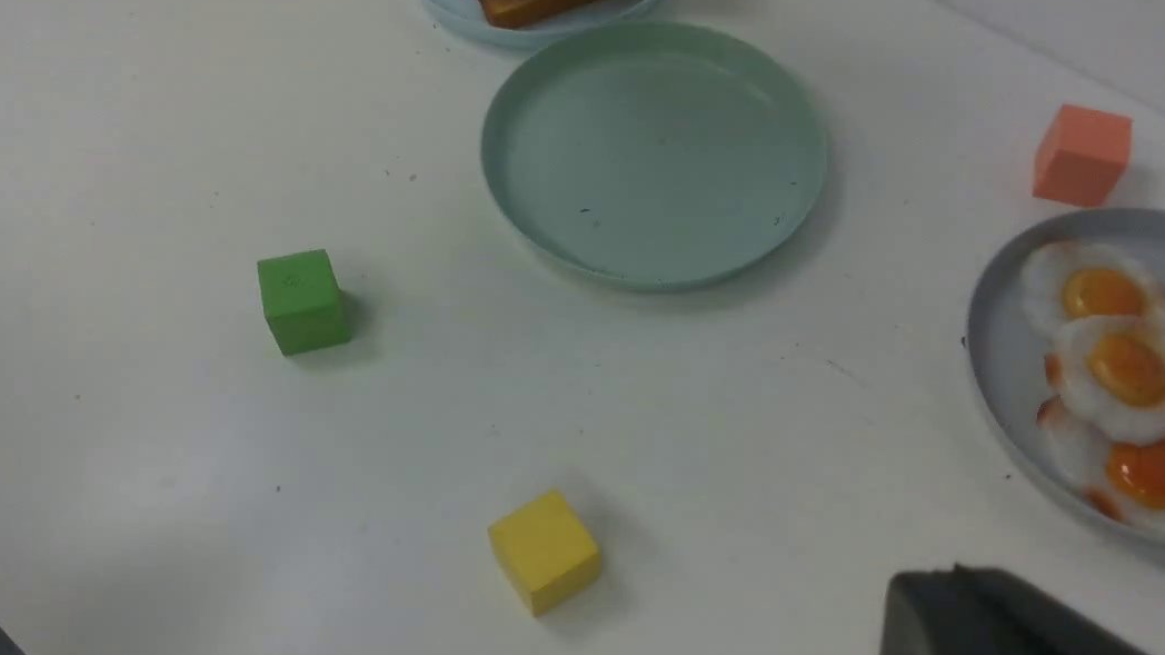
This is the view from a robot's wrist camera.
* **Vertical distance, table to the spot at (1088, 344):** 1.7 cm
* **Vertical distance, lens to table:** 43.8 cm
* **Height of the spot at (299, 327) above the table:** 2.2 cm
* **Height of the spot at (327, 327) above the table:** 1.6 cm
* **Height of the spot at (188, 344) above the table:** 0.0 cm
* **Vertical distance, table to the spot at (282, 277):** 3.5 cm
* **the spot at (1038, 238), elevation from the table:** 1.7 cm
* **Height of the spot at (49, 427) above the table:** 0.0 cm
